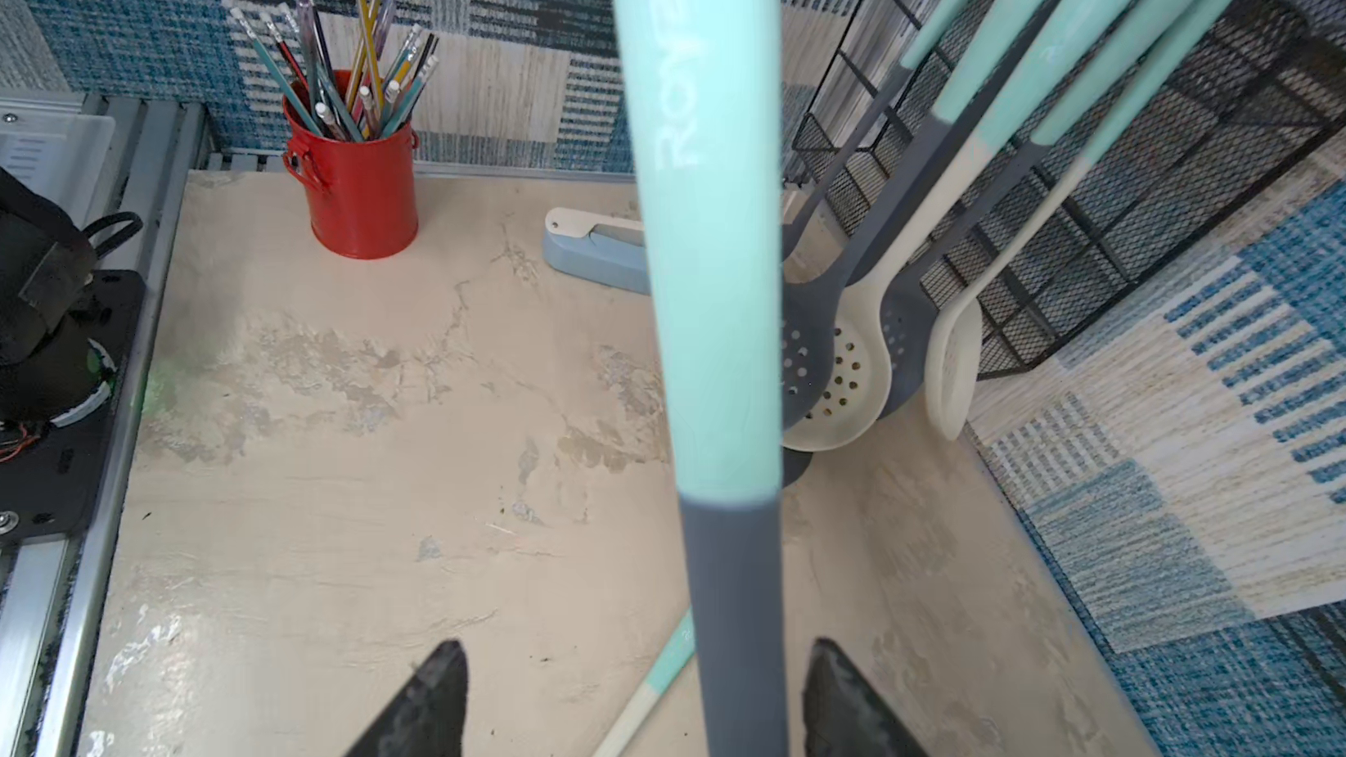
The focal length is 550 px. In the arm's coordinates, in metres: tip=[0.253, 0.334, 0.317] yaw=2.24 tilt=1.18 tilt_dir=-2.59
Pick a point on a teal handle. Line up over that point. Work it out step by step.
Teal handle: pixel (1003, 13)
Spot straight below the gripper: (641, 683)
Error right in the picture ~ 0.144 m
Error up in the picture ~ 0.240 m
Picture right, in the arm's axes = (cos(yaw), sin(yaw)) = (cos(2.24), sin(2.24)) = (-0.620, 0.784)
Picture up, in the arm's axes = (-sin(yaw), cos(yaw)) = (-0.784, -0.620)
Move = error right * picture right + error up * picture up = 0.144 * (-0.620, 0.784) + 0.240 * (-0.784, -0.620) = (-0.277, -0.036) m
New position = tip + move = (0.253, 0.334) + (-0.277, -0.036) = (-0.024, 0.298) m
Distance to move = sqrt((-0.277)**2 + (-0.036)**2) = 0.279 m
Lined up before the move (within 0.02 m)? 0.279 >= 0.02, so no
